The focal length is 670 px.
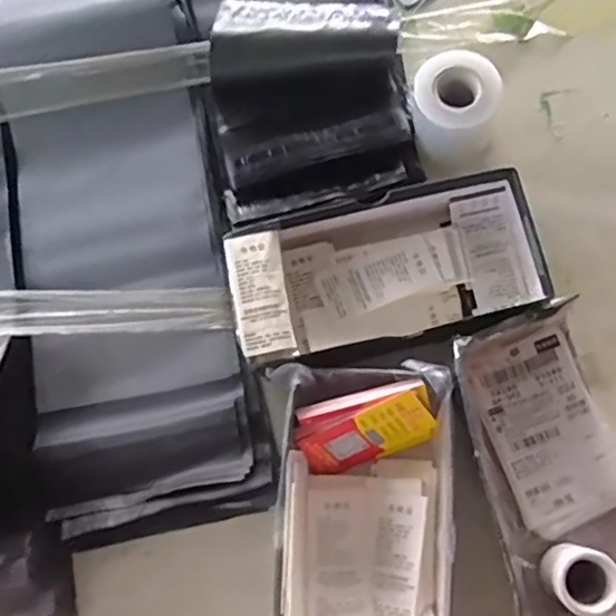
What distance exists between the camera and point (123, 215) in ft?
1.844

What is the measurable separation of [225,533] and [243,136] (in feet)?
1.103

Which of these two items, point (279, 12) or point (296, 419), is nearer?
point (296, 419)

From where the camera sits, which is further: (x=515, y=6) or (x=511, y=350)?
(x=515, y=6)

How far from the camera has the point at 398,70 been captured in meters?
0.570

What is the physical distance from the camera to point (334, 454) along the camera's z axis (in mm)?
478

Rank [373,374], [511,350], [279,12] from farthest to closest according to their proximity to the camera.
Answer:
1. [279,12]
2. [511,350]
3. [373,374]

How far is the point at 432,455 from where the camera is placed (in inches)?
19.05

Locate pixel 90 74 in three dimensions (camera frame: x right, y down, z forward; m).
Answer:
(-0.178, -0.192, 0.576)

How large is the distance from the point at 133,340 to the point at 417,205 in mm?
250

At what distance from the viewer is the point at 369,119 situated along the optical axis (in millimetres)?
545

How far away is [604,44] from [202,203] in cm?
36.6

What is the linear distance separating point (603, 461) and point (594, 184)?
22.5cm

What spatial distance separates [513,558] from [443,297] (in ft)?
0.660

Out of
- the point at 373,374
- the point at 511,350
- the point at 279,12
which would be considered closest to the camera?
the point at 373,374

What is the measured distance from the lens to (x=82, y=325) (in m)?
0.529

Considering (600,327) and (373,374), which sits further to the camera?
(600,327)

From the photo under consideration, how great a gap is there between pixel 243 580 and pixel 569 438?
0.263m

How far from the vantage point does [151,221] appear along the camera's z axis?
559 millimetres

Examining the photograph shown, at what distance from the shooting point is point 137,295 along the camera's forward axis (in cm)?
54.2

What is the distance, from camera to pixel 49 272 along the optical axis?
552 millimetres

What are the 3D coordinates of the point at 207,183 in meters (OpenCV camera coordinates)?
(-0.081, -0.101, 0.559)

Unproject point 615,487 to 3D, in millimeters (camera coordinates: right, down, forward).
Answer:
(225, 131, 469)
